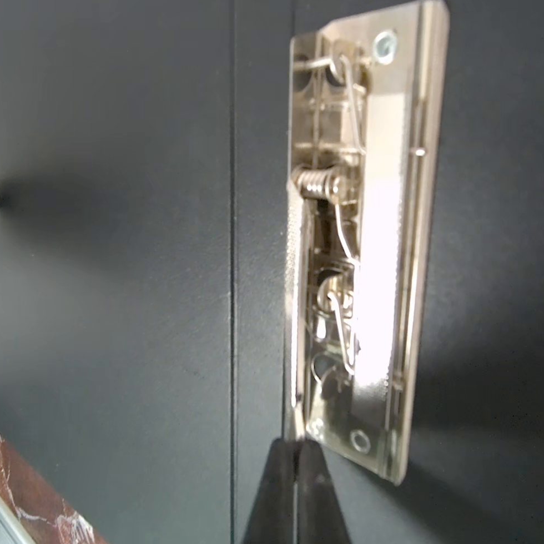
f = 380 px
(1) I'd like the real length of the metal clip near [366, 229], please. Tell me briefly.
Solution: I'd put the metal clip near [366, 229] at 10 centimeters.
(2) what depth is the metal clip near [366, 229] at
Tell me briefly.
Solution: 9 centimeters, roughly.
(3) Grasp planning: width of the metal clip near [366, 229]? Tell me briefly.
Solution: Approximately 3 centimeters.
